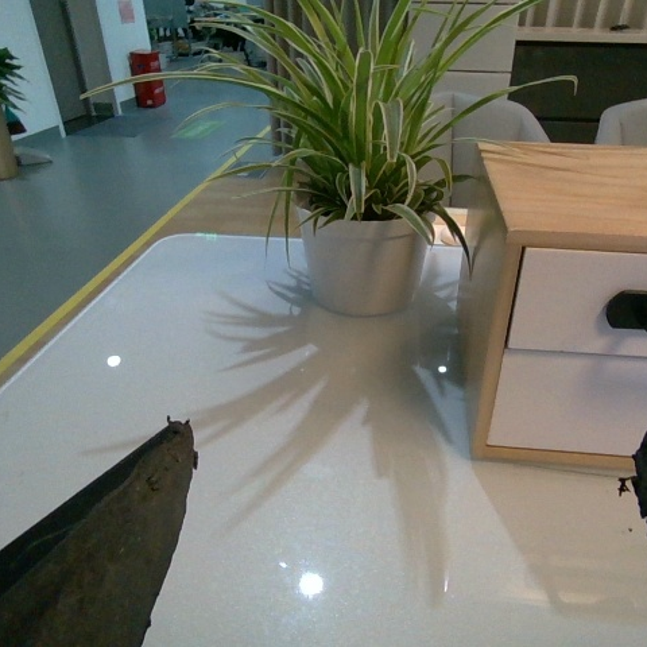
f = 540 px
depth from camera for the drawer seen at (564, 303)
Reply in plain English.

About 36.2 cm.

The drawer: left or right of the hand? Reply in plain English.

Should be right.

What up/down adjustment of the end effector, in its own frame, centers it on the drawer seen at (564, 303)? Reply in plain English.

It's 9.6 cm down in the gripper's frame.

